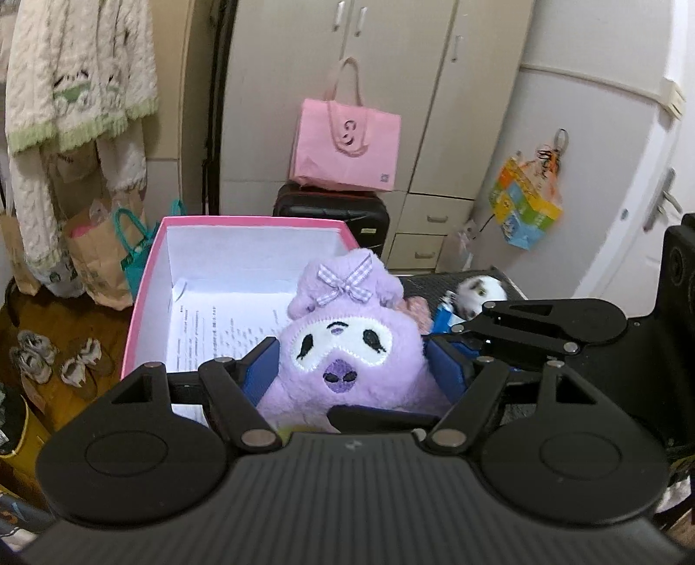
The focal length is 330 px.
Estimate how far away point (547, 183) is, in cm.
89.1
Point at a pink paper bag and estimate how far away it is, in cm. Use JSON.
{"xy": [346, 147], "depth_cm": 93.0}
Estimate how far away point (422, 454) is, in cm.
5.4
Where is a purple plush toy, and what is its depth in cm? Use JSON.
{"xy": [353, 350], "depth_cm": 13.9}
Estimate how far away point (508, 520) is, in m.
0.035
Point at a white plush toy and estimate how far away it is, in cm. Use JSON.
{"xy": [474, 291], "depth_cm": 39.8}
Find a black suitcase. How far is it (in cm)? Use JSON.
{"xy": [365, 214], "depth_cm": 97.7}
